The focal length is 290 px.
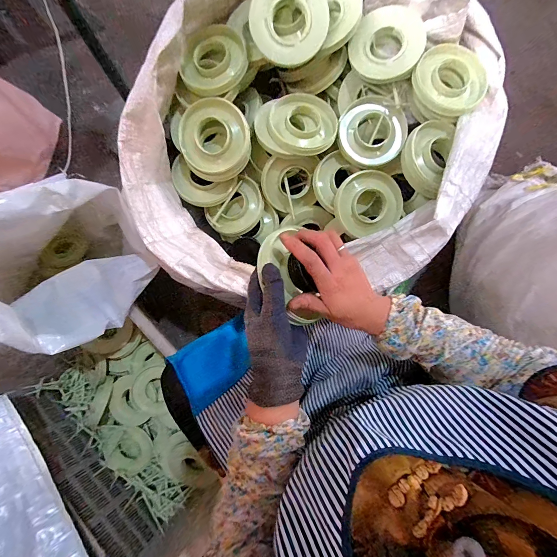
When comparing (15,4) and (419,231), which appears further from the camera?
(15,4)

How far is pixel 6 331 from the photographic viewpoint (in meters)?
0.53

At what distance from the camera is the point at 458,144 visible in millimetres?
520

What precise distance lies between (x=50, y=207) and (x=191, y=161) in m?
0.26

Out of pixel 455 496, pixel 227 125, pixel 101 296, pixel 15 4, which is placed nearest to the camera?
pixel 455 496

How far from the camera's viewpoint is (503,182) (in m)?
0.91

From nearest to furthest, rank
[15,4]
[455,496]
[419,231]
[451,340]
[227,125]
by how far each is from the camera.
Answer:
1. [455,496]
2. [451,340]
3. [419,231]
4. [227,125]
5. [15,4]

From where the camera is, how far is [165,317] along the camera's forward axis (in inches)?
37.29

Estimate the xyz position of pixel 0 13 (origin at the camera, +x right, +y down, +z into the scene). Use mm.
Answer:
(-1240, -1179, 1300)

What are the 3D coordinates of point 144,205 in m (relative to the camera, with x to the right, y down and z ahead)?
(-0.244, -0.133, 0.531)

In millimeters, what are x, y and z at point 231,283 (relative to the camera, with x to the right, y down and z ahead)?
(-81, 9, 506)

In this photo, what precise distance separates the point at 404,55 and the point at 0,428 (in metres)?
1.13

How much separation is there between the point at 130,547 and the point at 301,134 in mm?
993

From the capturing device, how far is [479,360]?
351 millimetres

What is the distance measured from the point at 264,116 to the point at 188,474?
86.9 cm

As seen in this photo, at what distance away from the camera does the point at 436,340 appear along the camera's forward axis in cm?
36.3

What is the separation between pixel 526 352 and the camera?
1.121 feet

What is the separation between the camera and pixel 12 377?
771 mm

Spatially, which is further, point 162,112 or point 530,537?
point 162,112

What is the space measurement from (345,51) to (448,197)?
351mm

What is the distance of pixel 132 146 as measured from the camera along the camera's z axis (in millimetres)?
507

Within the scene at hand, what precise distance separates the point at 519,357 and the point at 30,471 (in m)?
0.92

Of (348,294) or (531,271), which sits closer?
(348,294)
